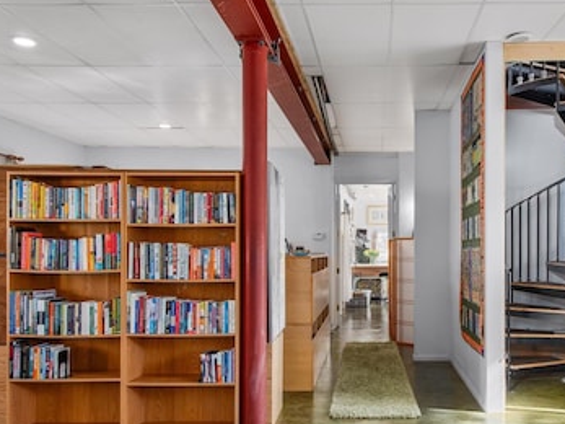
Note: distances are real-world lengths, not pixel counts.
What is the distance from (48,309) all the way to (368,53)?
3092 millimetres

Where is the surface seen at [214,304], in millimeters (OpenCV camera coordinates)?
(-439, 625, 3560)

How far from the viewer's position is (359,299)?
12.7 metres

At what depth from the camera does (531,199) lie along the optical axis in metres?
6.30

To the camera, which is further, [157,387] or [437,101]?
[437,101]

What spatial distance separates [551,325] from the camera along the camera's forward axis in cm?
557

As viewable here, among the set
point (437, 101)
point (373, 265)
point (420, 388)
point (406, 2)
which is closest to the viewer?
point (406, 2)

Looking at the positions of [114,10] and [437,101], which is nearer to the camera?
[114,10]

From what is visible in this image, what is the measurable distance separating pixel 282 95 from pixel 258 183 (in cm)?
156

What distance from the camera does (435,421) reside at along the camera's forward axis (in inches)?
144

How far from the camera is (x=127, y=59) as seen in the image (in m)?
4.91

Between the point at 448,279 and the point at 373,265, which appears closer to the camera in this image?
the point at 448,279

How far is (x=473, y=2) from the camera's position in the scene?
3.47 m

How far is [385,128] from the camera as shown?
696 cm

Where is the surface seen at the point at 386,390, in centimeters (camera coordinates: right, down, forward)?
(96, 163, 455)

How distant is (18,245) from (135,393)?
4.07ft

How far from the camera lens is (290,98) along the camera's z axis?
497 centimetres

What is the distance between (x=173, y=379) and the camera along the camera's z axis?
11.9ft

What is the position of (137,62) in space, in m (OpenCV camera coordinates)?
(-1.23, -1.29, 4.98)

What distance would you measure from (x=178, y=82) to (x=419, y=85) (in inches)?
94.1

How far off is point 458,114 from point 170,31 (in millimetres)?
2934

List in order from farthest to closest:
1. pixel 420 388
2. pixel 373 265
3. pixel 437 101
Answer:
pixel 373 265, pixel 437 101, pixel 420 388

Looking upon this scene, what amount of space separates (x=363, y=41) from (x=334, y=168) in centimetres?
461
